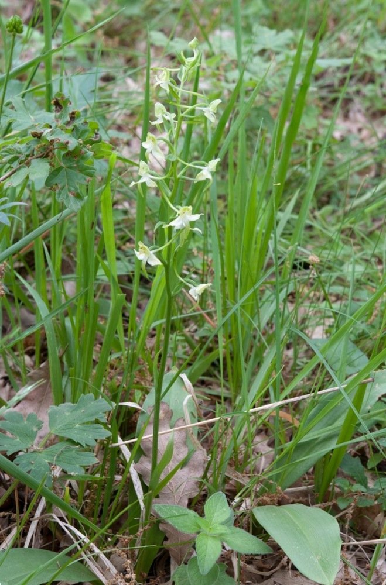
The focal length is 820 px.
Input: How do the wilted brown leaf at (38, 399) and the orchid plant compare, which is closer to the camera? Use a full sentence.
Output: In this photo, of the wilted brown leaf at (38, 399) and the orchid plant, the one closer to the camera is the orchid plant.
Input: Tell me how wide the fallen dead leaf at (178, 479) is. Use a full sentence.
Output: The real-world width of the fallen dead leaf at (178, 479) is close to 1.6 in.
Input: The pale dry stick at (243, 413) — how long is it? Use a full sentence.
Output: The true length of the pale dry stick at (243, 413), not its pixel size, is 7.4 in.
